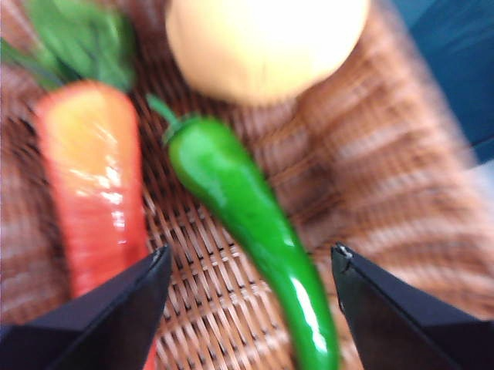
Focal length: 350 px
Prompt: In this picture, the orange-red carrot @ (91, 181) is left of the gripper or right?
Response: Left.

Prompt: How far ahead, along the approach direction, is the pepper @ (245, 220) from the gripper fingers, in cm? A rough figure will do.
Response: 3 centimetres.

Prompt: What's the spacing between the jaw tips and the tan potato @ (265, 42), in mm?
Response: 85 millimetres.

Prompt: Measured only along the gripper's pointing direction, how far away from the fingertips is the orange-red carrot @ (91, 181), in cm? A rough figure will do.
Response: 3 centimetres.

